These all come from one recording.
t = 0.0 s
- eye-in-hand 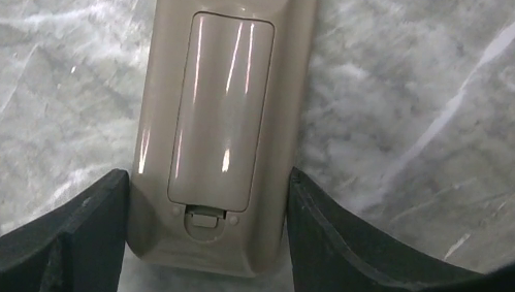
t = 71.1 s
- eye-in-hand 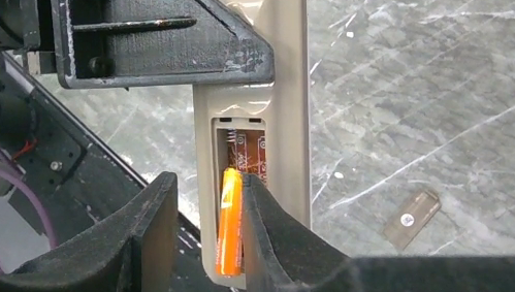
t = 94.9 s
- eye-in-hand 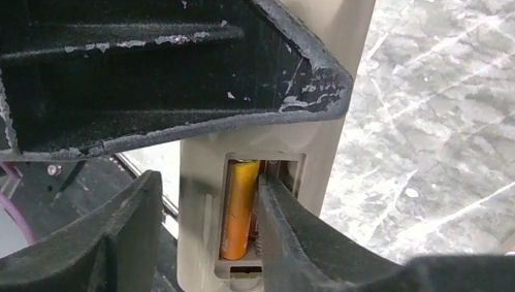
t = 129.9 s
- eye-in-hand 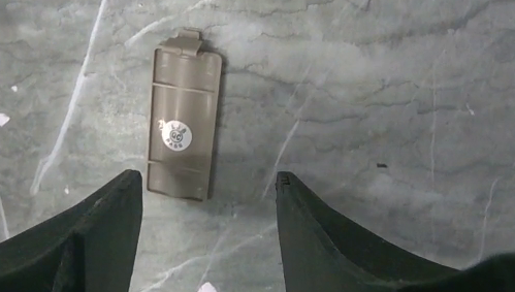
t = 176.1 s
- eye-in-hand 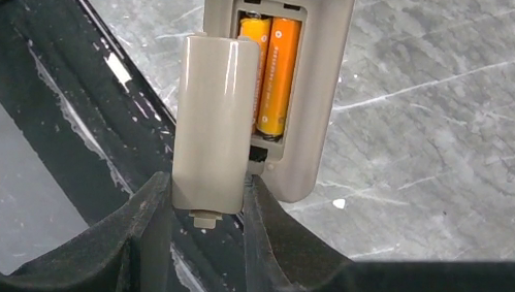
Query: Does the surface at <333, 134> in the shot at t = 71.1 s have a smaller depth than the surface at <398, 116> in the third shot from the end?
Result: no
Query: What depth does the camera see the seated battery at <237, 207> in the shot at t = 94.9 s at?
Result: 142 millimetres
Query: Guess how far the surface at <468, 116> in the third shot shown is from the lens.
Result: 319 millimetres
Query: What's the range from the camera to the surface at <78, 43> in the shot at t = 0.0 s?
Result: 148 millimetres
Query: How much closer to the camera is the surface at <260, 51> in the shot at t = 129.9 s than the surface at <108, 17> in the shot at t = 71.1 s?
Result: 35 millimetres
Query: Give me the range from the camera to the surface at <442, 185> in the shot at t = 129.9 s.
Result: 151 millimetres
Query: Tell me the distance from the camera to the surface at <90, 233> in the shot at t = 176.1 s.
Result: 91 millimetres
